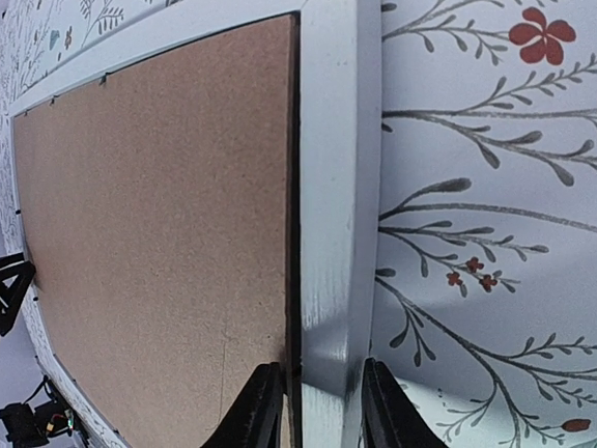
Looking at the gripper, is the brown backing board at (153, 172) off to its left or its right? Left.
How much reach is still needed along the approach axis to get level with the brown backing board at (153, 172)? 2.4 inches.
